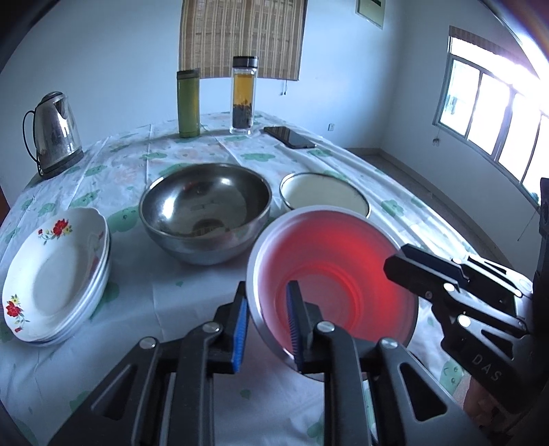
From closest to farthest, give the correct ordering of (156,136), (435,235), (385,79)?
(435,235) → (156,136) → (385,79)

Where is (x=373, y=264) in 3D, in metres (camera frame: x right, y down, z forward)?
(0.081, 0.023, 0.146)

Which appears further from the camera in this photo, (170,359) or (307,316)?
(307,316)

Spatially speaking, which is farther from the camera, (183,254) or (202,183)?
(202,183)

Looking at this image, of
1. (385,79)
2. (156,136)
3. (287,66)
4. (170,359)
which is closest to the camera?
(170,359)

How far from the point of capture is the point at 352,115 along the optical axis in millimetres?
2274

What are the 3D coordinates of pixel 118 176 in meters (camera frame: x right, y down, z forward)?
(-0.293, -0.114, 0.321)

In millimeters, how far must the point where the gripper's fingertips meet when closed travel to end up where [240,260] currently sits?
83

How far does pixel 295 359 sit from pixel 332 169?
38.0 centimetres

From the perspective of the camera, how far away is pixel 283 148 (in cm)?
44.4

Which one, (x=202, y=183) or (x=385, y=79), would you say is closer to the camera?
(x=202, y=183)

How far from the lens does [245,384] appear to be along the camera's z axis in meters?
0.124

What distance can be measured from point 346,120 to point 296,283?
9.227ft

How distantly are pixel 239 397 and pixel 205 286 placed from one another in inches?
4.02

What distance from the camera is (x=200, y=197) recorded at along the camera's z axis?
0.738ft

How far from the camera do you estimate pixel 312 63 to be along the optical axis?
63.77 inches

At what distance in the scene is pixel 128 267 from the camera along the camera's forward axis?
18.3 centimetres

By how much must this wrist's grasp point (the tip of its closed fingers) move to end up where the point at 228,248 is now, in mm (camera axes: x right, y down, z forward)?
(-32, -24, 37)

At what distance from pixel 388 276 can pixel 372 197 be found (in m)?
0.253

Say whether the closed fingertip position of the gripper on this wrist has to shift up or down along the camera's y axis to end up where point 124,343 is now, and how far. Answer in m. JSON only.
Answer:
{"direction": "down", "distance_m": 0.057}

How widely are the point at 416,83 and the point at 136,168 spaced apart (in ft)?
11.401

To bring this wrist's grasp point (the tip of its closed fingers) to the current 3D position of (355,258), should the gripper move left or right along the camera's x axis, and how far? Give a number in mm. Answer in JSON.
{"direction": "right", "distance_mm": 69}

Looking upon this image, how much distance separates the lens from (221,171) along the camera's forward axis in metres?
0.232

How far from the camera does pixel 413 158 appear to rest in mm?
2404

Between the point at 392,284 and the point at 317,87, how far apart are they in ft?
7.913

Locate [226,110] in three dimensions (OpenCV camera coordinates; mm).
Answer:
(-381, -1139, 1668)

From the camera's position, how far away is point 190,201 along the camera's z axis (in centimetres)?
22.1
